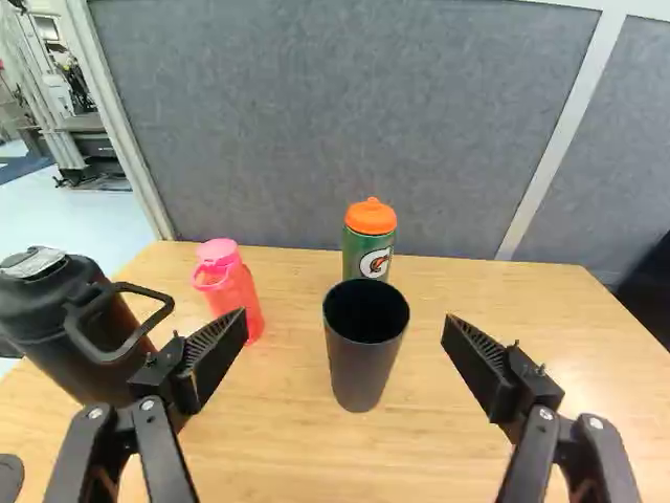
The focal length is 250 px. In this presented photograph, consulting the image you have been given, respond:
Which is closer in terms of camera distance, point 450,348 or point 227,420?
point 450,348

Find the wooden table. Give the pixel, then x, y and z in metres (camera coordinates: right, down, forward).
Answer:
[555,325], at (0.387, 0.118, 0.449)

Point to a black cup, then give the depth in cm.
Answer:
(358,367), 24.4 cm

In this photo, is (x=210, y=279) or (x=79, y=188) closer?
(x=210, y=279)

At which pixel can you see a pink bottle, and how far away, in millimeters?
[232,290], 333 millimeters

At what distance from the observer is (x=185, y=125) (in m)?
0.482

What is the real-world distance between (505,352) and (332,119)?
472 millimetres

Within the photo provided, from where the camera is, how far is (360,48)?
40.2 centimetres

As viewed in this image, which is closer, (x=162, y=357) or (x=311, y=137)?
(x=162, y=357)

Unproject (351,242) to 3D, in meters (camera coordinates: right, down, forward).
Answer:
(0.010, -0.026, 0.343)

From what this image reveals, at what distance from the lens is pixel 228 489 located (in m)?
0.266

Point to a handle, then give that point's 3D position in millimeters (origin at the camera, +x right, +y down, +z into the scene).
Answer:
(79,330), at (-172, 45, 157)

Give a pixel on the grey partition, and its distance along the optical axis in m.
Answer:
[345, 115], 0.462 m

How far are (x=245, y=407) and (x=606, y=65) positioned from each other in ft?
2.539

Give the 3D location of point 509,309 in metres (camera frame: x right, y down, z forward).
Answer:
(0.319, 0.093, 0.476)

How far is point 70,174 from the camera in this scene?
2440 millimetres

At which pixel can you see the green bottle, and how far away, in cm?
(369, 255), 34.0 cm

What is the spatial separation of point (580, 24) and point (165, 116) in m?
0.727

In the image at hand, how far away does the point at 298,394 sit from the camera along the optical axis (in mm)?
343

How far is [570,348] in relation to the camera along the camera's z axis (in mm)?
410

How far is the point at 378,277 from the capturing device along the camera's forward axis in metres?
0.370

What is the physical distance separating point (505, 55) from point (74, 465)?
62.4 centimetres

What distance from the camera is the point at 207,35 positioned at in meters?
0.398
